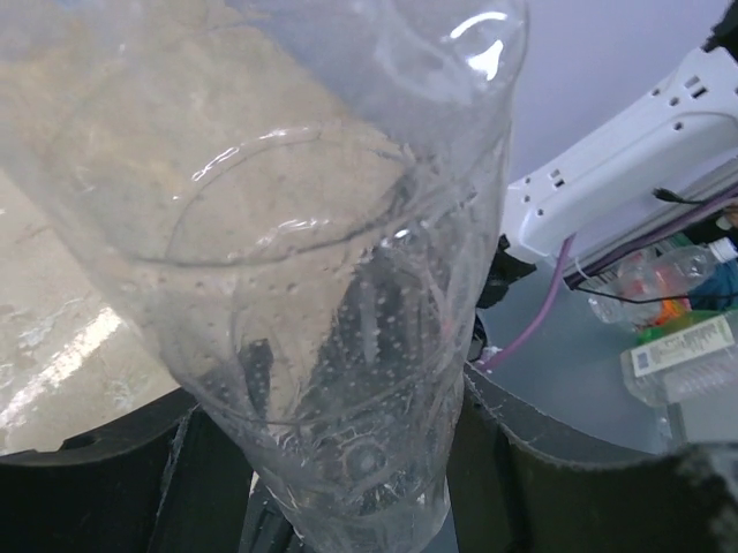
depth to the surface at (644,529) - 41 mm
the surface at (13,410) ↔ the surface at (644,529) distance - 341 mm
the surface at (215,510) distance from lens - 93 mm
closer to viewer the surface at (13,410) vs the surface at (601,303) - the surface at (13,410)
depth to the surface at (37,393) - 281 mm
